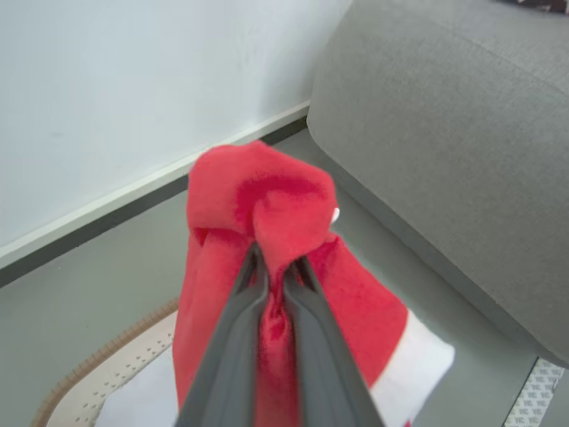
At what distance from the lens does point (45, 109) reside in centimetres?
31.5

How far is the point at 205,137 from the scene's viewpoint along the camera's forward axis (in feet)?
1.701

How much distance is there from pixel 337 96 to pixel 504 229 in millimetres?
273

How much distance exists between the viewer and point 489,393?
416 millimetres

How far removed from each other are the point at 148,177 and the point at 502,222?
1.652 feet

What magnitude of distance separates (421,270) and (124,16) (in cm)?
56.9

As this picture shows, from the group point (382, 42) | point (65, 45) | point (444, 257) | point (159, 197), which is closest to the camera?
point (65, 45)

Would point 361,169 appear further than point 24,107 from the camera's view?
Yes

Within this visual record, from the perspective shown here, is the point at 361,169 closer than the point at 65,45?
No

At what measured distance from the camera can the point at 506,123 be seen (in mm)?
294

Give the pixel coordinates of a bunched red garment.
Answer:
(257, 196)

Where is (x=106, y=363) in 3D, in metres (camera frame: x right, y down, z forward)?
(-0.173, 0.146, 0.262)

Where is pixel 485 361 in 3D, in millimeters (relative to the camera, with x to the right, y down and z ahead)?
(313, 230, 443)

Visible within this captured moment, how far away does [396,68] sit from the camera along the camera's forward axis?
35.2 centimetres

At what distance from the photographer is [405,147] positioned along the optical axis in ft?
1.249

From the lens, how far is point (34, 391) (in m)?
0.343

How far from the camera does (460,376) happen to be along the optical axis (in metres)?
0.425

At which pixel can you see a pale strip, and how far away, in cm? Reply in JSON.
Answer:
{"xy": [534, 397], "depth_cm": 41.8}

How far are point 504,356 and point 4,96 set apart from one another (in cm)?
75.0
